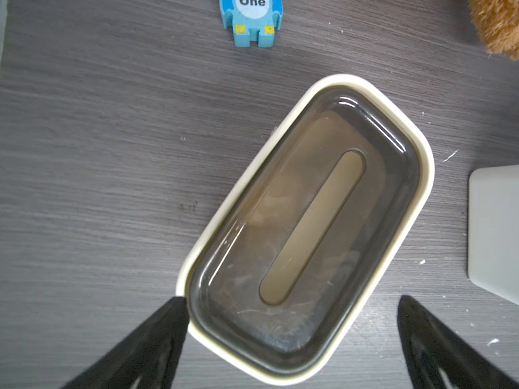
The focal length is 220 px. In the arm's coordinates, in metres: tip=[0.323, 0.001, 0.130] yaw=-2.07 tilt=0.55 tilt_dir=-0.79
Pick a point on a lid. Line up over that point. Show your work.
Lid: at (289, 260)
Going straight down, the gripper lands at: (267, 249)
Error right in the image: about 0.021 m
Error up in the image: about -0.010 m
Image right, in the arm's axes = (cos(yaw), sin(yaw)) = (cos(-2.07), sin(-2.07)) = (-0.479, -0.878)
Image up, in the arm's axes = (-sin(yaw), cos(yaw)) = (0.878, -0.479)
Move = error right * image right + error up * image up = 0.021 * (-0.479, -0.878) + (-0.010) * (0.878, -0.479) = (-0.019, -0.014) m
Target = tip + move = (0.323, 0.001) + (-0.019, -0.014) = (0.304, -0.013) m
Distance to move = sqrt((-0.019)^2 + (-0.014)^2) = 0.024 m
Lined up to begin with (within 0.02 m)? 0.024 >= 0.02, so no
